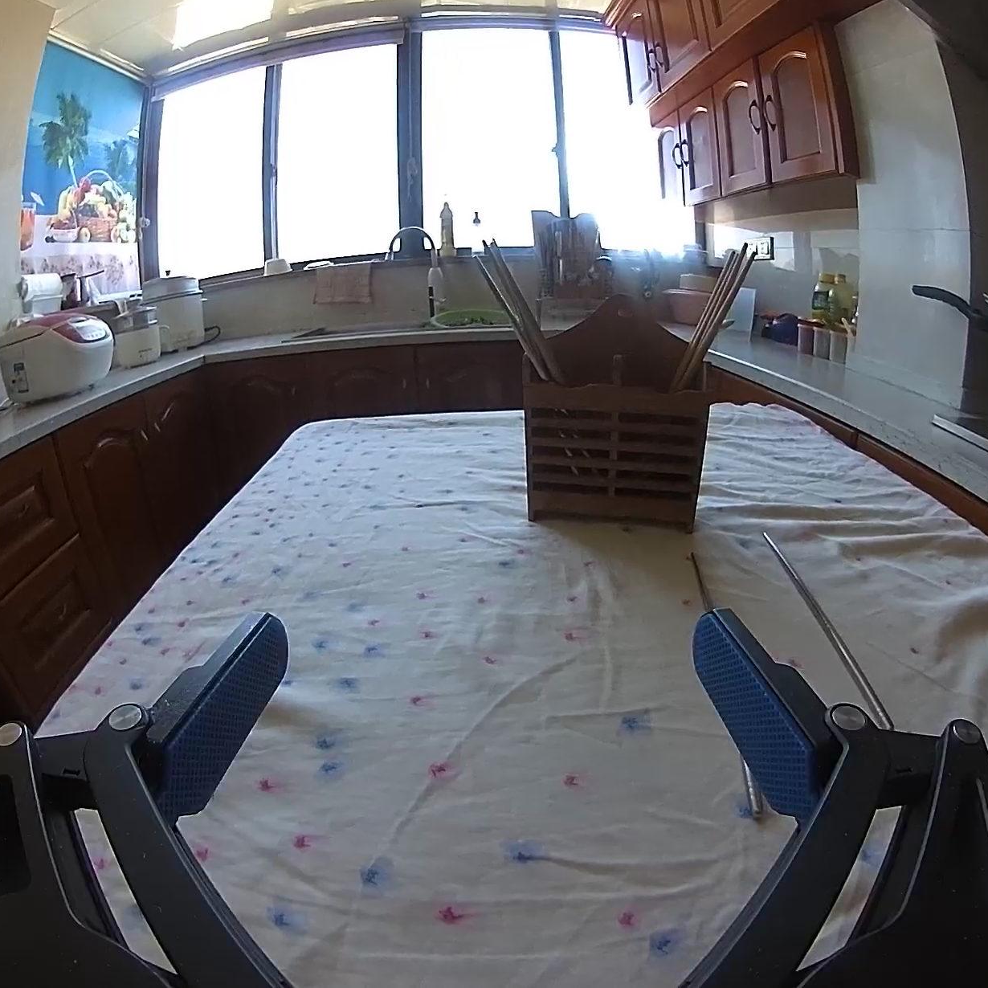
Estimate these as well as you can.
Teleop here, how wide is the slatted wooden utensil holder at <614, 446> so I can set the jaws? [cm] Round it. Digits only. 14
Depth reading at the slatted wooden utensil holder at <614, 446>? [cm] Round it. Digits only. 37
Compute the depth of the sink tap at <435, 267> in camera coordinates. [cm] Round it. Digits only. 173
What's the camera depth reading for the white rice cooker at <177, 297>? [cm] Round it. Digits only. 154
